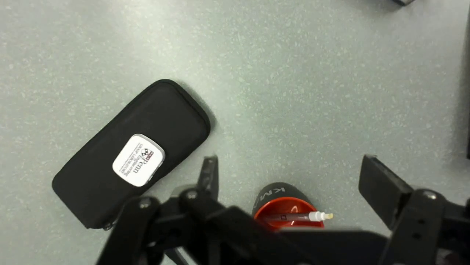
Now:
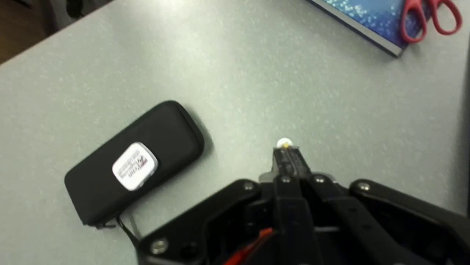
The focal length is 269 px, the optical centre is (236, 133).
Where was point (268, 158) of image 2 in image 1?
[279, 126]
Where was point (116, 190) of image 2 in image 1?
[121, 188]
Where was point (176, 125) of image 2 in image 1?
[178, 107]
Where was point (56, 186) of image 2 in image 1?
[39, 192]
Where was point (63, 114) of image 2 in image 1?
[25, 109]
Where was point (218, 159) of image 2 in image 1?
[224, 135]
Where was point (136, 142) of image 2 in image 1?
[135, 135]
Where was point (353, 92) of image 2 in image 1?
[361, 47]
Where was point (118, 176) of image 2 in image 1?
[121, 174]
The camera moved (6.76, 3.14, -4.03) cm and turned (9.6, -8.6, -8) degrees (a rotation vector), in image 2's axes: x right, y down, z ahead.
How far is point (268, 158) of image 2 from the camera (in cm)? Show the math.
Same point in image 1: (279, 126)
Lens distortion: small
Without the rotation = (279, 126) rotated by (-9.6, 8.6, 8) degrees = (320, 181)
Shift in x = 320 - 268 = 52 px
Pixels from centre = 320 - 236 = 84 px
Depth = (focal length * move right - pixels from centre * move ahead) / shift = (269 * 6.76 - 84 * (-4.03)) / 52 = (1818.44 - (-338.52)) / 52 = 2156.96 / 52 = 41.5 cm
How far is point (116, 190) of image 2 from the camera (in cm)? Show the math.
Same point in image 1: (121, 188)
Lens distortion: small
Without the rotation = (121, 188) rotated by (-9.6, 8.6, 8) degrees = (153, 219)
Shift in x = 153 - 116 = 37 px
Pixels from centre = 153 - 236 = -83 px
Depth = (focal length * move right - pixels from centre * move ahead) / shift = (269 * 6.76 - (-83) * (-4.03)) / 37 = (1818.44 - 334.49) / 37 = 1483.95 / 37 = 40.1 cm
